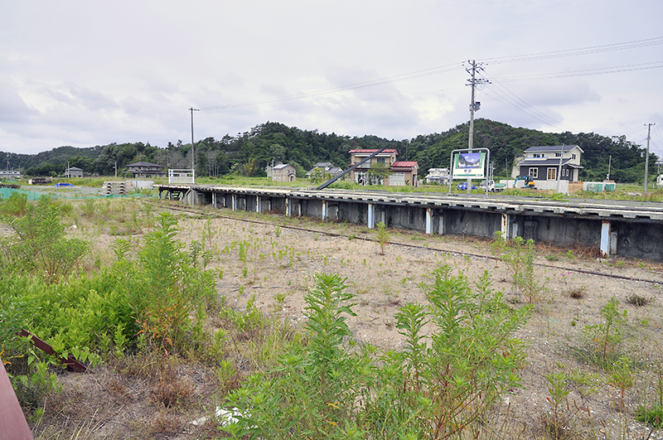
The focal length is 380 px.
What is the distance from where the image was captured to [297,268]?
9.09 meters

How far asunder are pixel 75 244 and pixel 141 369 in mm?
3731

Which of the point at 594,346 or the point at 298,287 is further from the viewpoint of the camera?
the point at 298,287

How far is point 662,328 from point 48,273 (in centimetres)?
944

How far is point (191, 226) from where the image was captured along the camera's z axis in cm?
1586

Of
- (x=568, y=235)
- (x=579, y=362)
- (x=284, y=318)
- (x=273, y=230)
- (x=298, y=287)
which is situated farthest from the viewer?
(x=273, y=230)

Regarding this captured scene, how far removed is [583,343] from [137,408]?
17.3 feet

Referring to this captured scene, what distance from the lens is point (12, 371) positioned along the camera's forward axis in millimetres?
3471

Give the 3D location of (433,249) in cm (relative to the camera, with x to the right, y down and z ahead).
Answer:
(301, 85, 1130)

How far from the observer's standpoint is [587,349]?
4.85 metres

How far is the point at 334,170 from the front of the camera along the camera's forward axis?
71000mm

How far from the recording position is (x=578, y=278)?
825 centimetres

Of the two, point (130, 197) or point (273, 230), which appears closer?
point (273, 230)

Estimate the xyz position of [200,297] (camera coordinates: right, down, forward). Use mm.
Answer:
(-1475, 875, 4309)

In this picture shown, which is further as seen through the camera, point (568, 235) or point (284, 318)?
point (568, 235)

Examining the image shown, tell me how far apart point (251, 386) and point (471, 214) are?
12547mm

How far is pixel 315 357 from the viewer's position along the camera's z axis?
217 cm

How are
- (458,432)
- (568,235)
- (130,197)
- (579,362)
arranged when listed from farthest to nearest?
(130,197) > (568,235) > (579,362) > (458,432)

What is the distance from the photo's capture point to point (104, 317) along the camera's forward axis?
4.16m

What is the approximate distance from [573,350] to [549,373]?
3.03 feet

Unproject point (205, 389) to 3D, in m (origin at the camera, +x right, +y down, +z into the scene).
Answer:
(-1.19, 1.59, 3.60)

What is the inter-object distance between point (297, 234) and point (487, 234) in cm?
671

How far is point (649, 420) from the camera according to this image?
336 cm
